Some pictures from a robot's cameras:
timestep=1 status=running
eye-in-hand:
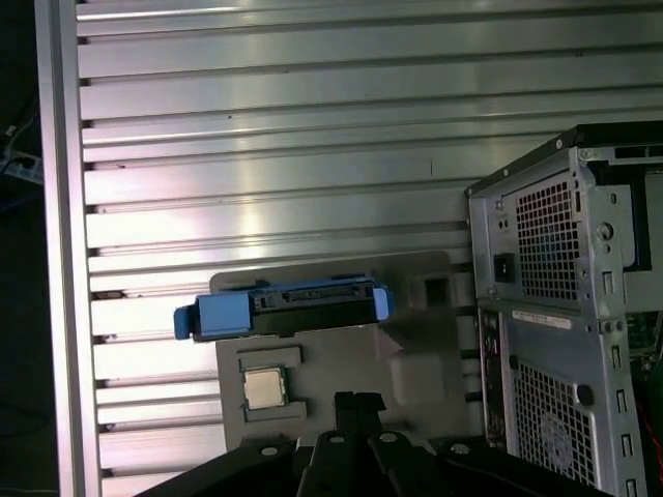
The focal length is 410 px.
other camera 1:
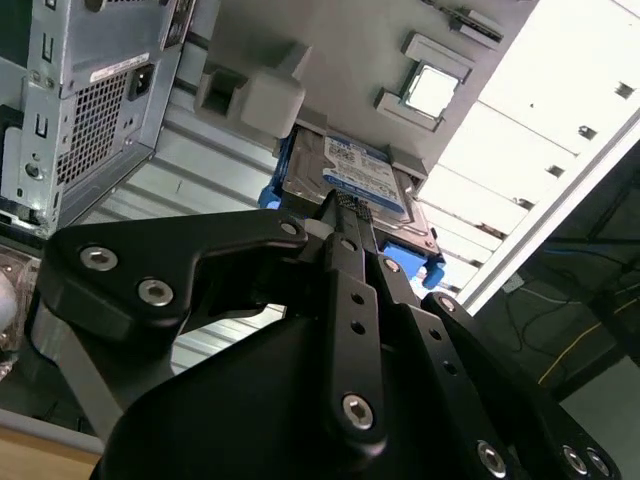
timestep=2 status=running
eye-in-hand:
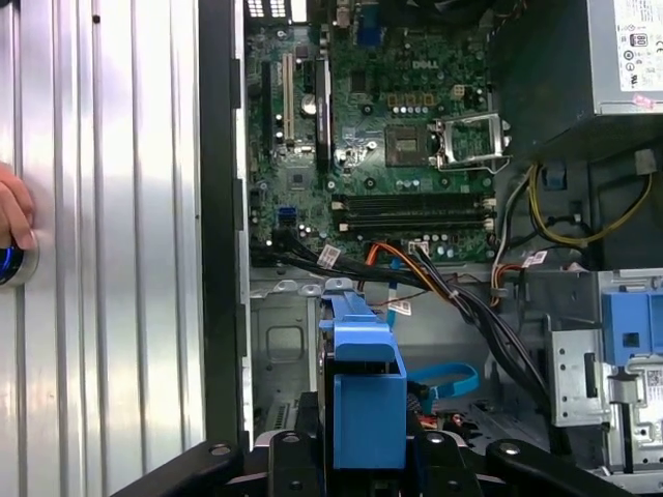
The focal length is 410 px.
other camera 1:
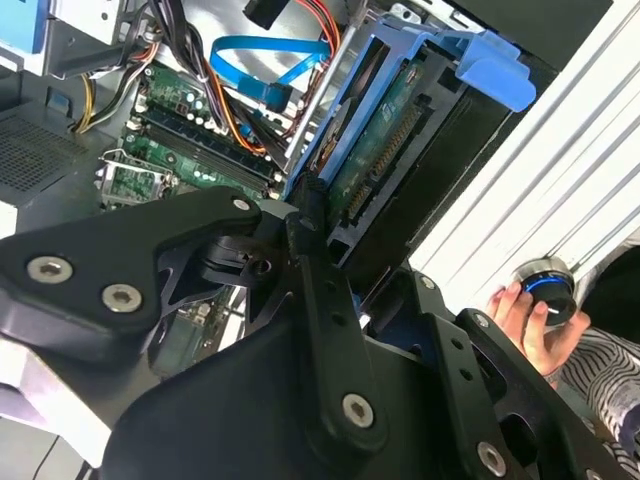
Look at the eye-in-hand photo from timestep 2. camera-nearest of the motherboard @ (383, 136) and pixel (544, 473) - Pixel (544, 473).
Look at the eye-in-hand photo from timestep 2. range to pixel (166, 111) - 42.3 centimetres.
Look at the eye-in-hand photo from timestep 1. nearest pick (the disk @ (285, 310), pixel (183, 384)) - The disk @ (285, 310).
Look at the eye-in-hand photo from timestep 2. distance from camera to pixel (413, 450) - 11.3 centimetres.
